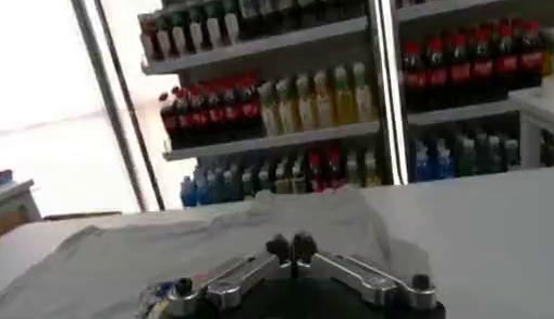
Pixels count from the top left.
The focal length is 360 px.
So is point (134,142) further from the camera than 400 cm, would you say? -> No
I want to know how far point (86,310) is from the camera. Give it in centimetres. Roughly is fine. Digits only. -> 44
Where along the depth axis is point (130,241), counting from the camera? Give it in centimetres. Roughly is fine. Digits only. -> 61
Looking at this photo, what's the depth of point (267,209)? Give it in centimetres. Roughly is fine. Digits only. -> 62
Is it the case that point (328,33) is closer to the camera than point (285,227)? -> No
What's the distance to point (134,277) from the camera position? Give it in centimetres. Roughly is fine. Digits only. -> 49
